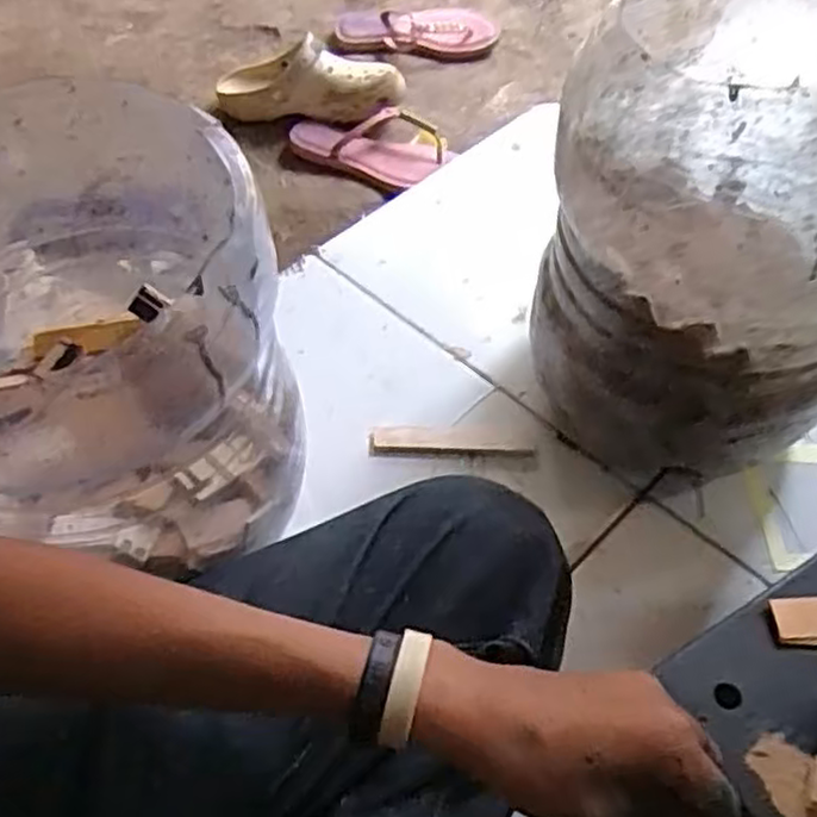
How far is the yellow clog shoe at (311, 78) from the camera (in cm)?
105.4
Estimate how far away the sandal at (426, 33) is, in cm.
115.6
